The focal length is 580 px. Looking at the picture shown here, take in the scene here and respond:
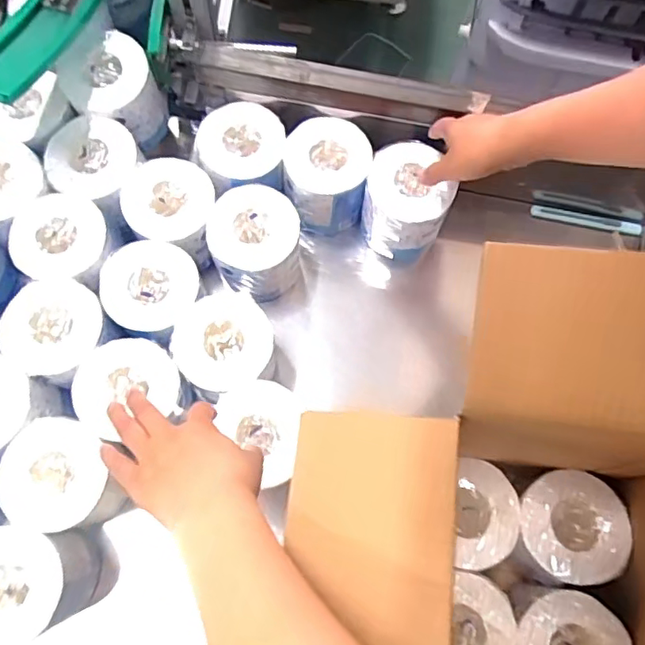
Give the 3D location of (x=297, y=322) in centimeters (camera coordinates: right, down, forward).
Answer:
(-3.1, 0.0, 72.2)

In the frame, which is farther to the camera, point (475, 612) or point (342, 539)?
point (475, 612)

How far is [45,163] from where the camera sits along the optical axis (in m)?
0.63

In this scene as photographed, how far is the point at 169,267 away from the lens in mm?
598

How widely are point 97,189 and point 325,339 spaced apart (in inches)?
12.40

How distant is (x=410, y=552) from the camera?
0.32 m

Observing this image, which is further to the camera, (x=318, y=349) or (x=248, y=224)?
(x=318, y=349)

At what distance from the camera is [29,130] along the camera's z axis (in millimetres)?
643

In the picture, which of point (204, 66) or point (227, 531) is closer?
point (227, 531)

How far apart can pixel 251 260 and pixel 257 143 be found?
141mm

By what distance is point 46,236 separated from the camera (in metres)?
0.60

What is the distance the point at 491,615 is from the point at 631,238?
50.5 cm

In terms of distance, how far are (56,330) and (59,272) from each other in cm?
6.1

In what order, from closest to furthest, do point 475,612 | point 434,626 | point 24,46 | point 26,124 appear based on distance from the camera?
1. point 434,626
2. point 475,612
3. point 24,46
4. point 26,124

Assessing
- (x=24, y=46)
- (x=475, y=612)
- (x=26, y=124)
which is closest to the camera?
(x=475, y=612)

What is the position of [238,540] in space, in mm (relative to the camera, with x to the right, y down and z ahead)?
(-48, 123, 326)

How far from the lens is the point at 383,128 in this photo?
66.2cm

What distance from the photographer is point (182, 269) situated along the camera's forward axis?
59.9cm

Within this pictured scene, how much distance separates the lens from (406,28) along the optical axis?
6.573ft

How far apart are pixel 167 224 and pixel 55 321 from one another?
14.9 centimetres

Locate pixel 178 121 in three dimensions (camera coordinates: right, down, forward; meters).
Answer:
(-0.201, -0.280, 0.808)

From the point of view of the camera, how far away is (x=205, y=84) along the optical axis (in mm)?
650

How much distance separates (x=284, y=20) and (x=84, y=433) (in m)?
1.73
